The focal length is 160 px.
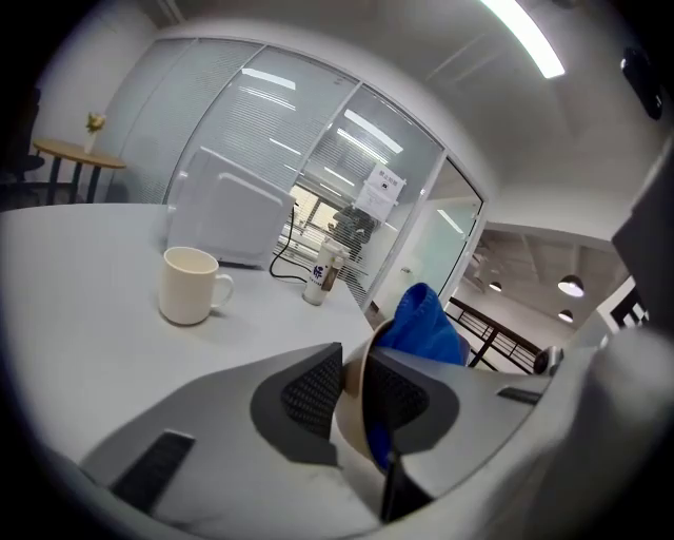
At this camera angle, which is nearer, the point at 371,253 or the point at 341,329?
the point at 341,329

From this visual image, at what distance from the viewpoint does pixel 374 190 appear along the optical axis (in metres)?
1.267

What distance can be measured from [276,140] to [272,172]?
0.865 feet

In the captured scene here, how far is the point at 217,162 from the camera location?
0.242 metres

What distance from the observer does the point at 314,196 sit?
118.9 cm

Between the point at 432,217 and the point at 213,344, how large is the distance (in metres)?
2.019

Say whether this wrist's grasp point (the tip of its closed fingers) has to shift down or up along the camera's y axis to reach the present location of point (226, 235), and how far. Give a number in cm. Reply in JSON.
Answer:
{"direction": "up", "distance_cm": 12.8}

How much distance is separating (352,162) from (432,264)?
1.467m

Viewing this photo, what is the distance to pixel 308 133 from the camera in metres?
1.024

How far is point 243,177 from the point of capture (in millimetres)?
303

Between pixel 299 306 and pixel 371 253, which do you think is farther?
pixel 371 253

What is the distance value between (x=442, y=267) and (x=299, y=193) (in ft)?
5.976

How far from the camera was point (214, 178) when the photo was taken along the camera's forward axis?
253 millimetres

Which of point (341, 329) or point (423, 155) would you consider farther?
point (423, 155)

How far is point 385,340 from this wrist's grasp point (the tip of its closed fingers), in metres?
0.021

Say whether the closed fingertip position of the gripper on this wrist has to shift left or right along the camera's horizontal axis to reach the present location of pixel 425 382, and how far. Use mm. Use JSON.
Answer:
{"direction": "right", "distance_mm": 29}

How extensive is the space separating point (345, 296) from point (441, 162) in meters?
1.688

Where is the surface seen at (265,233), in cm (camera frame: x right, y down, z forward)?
(-22.9, -9.3, 42.3)

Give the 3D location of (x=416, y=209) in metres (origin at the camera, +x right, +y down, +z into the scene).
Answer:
(0.677, -0.542, 1.397)

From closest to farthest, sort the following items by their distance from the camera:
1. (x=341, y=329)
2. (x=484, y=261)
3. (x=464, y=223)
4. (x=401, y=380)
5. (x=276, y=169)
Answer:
(x=401, y=380) → (x=341, y=329) → (x=276, y=169) → (x=464, y=223) → (x=484, y=261)

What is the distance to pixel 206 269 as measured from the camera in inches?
8.19

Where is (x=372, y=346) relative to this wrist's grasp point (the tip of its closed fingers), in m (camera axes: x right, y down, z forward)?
(0.011, 0.002, -0.008)

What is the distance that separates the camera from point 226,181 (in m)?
0.276

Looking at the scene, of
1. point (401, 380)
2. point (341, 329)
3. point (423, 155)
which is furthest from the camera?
point (423, 155)

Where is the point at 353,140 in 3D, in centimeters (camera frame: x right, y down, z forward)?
(6.4, -104.1, 111.7)

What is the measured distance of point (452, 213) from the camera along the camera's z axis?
168.5 cm

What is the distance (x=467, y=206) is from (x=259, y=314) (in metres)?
2.384
